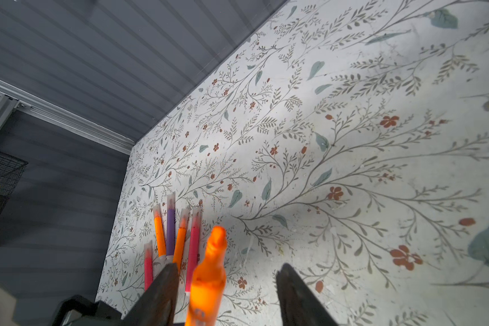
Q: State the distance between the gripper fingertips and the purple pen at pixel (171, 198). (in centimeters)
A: 37.0 centimetres
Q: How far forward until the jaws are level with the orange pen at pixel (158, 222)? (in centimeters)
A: 27.8 centimetres
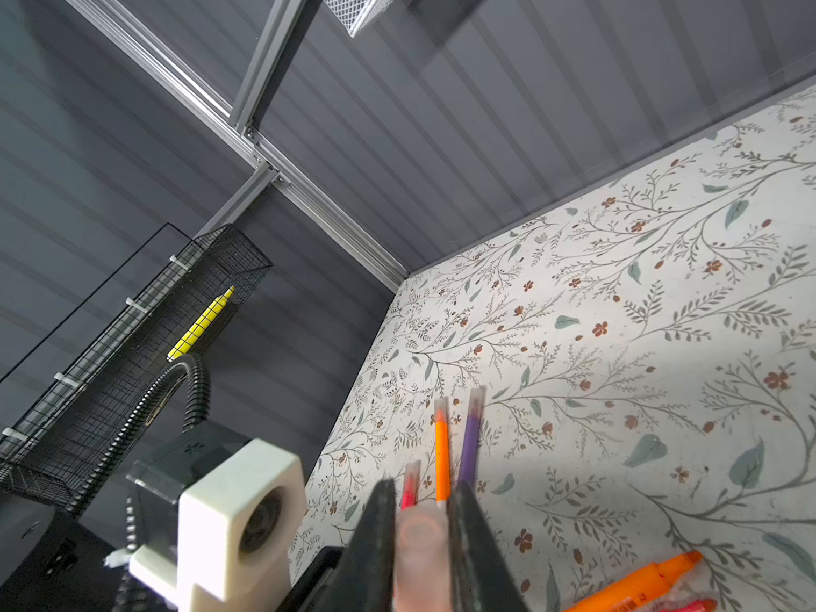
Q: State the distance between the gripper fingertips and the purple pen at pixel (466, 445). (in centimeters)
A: 32.1 centimetres
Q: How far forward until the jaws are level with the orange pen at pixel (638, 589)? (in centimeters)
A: 6.0 centimetres
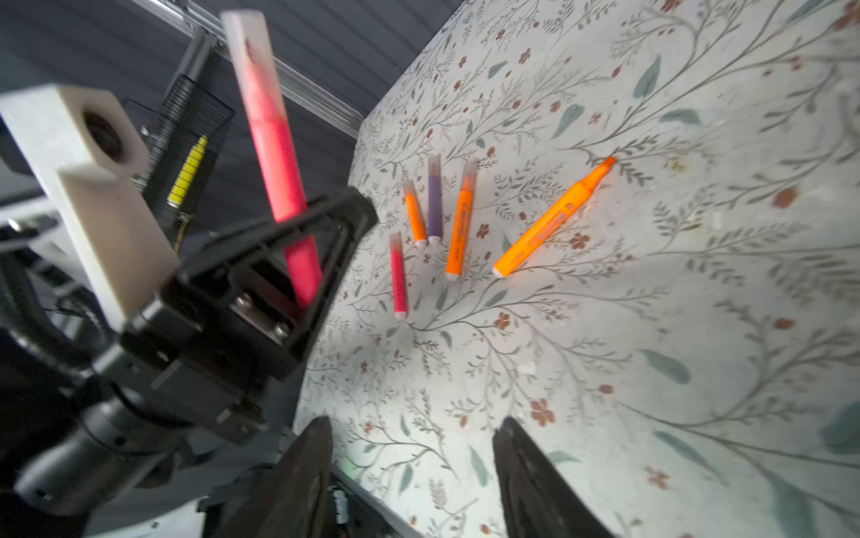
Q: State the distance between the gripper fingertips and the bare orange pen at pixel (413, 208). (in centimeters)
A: 36.1 centimetres
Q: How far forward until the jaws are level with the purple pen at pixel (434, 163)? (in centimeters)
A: 37.8 centimetres
